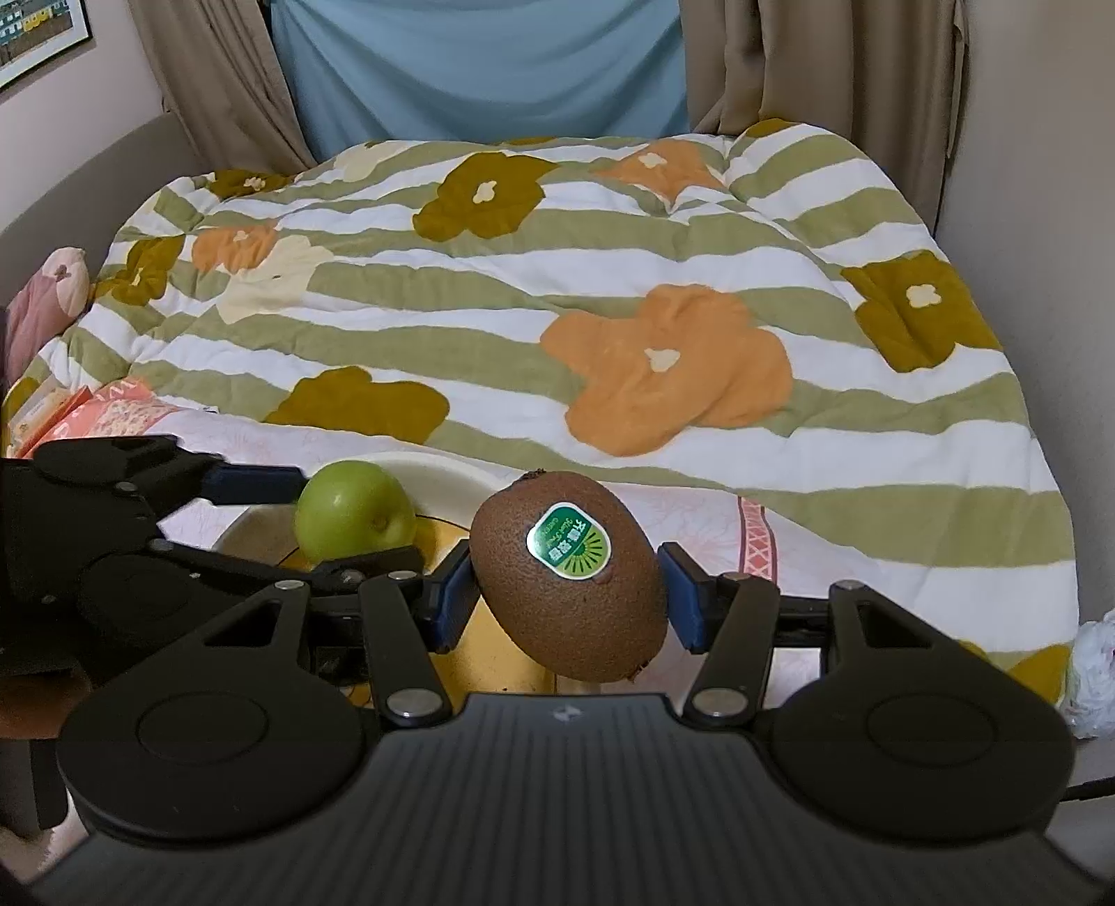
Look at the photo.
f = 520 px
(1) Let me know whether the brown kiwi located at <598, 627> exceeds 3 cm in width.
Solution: Yes
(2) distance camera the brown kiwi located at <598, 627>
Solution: About 0.112 m
